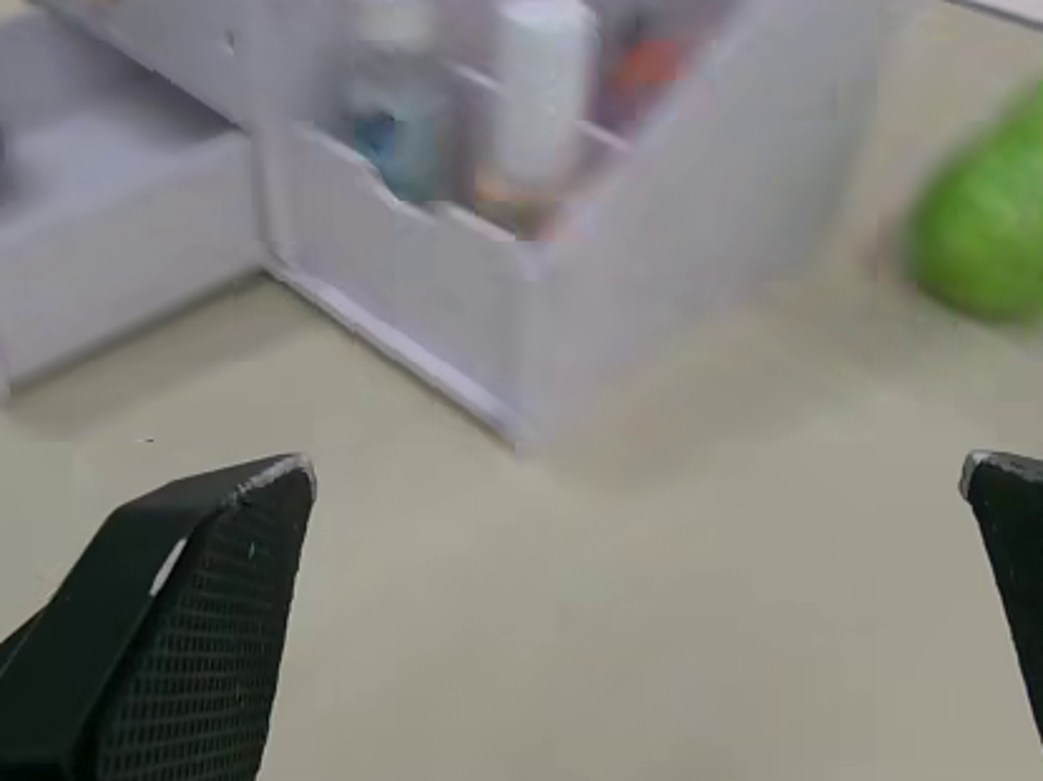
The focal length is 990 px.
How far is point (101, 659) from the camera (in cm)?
6.1
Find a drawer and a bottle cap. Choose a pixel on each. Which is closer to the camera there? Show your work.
Drawer: at (116, 219), depth ≈ 29.1 cm
Bottle cap: at (546, 38), depth ≈ 24.7 cm
Depths: 24.7 < 29.1
Answer: bottle cap
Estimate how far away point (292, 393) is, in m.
0.308
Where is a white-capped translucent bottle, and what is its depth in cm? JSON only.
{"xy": [395, 94], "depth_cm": 29.0}
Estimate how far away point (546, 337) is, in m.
0.275
